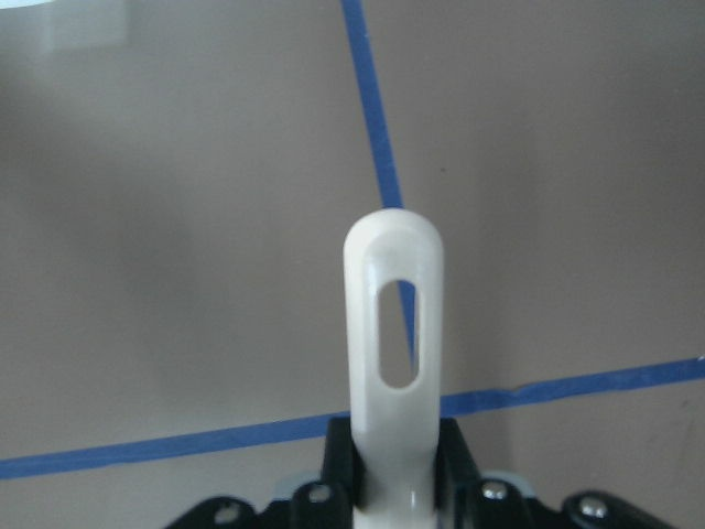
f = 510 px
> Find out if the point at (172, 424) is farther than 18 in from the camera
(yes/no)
no
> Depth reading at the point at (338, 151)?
10.0 in
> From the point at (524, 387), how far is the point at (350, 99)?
6.4 in
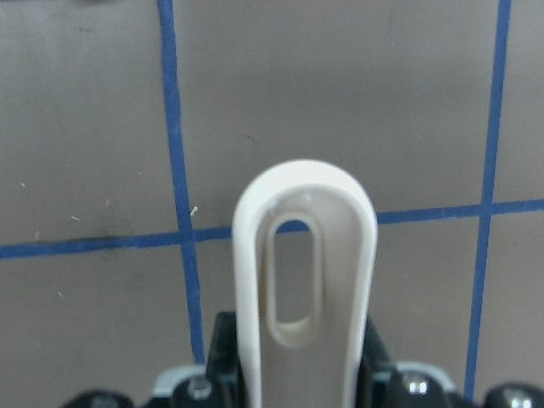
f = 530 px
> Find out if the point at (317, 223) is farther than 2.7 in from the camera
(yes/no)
yes
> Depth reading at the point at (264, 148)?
15.0 in
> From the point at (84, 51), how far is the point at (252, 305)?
10.7 in
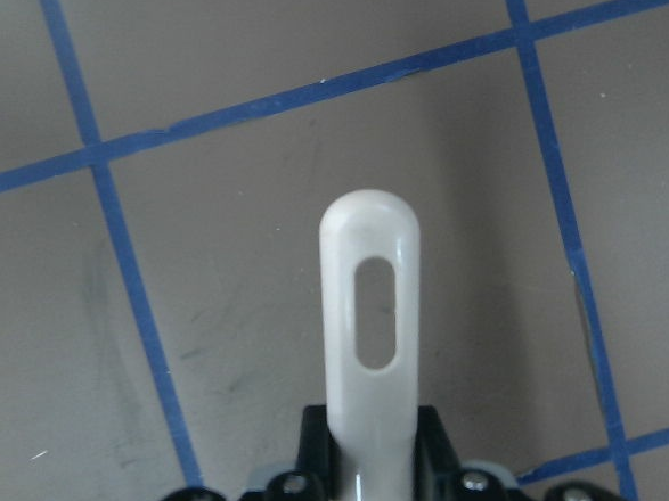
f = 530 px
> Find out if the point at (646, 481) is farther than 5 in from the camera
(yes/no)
yes
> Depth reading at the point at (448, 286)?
11.4 in
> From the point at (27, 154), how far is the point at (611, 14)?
12.6 in
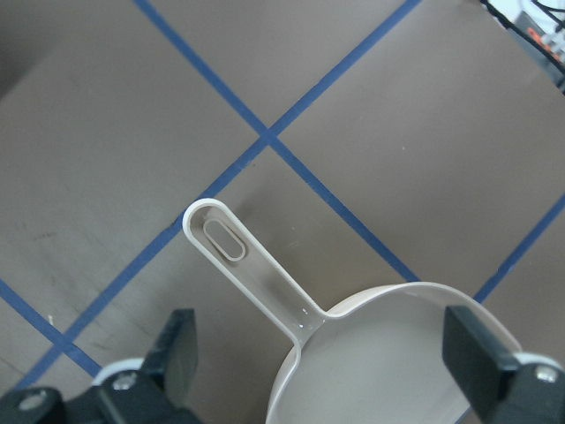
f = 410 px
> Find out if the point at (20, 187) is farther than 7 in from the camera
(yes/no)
yes
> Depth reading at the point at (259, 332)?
13.7 in
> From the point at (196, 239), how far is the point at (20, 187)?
5.8 in
